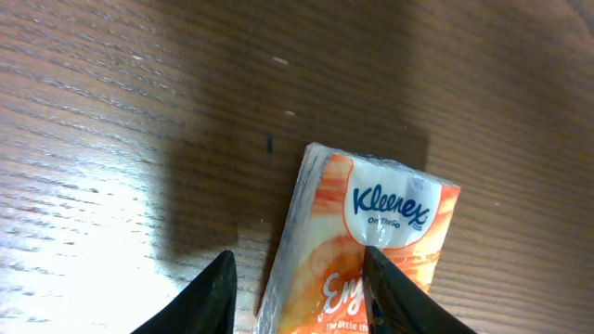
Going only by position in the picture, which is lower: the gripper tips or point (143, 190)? the gripper tips
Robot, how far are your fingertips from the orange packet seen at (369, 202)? 3.3 centimetres
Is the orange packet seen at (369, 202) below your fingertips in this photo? no
